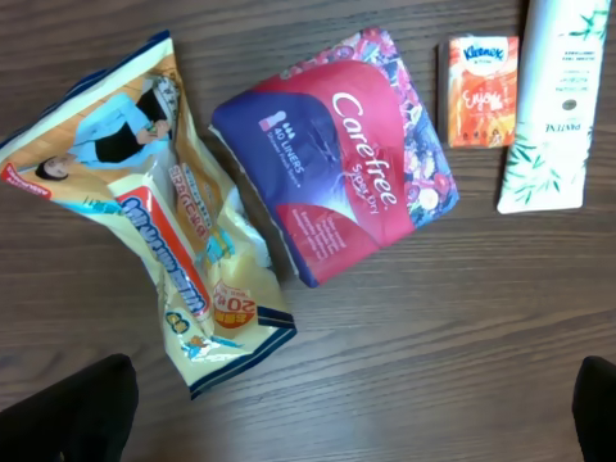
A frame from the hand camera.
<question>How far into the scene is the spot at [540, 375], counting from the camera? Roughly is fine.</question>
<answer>Roughly 370mm.</answer>
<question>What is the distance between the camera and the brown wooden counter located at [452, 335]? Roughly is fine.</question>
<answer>Roughly 355mm.</answer>
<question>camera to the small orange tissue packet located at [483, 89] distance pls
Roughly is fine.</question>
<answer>Roughly 283mm.</answer>
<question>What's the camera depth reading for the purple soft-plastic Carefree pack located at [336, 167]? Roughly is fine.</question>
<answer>Roughly 256mm.</answer>
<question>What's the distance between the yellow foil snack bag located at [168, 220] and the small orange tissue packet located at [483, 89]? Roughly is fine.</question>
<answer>Roughly 226mm.</answer>
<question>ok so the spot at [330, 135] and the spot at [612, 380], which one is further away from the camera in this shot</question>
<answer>The spot at [330, 135].</answer>
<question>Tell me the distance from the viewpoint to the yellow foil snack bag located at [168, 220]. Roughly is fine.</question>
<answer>Roughly 240mm.</answer>
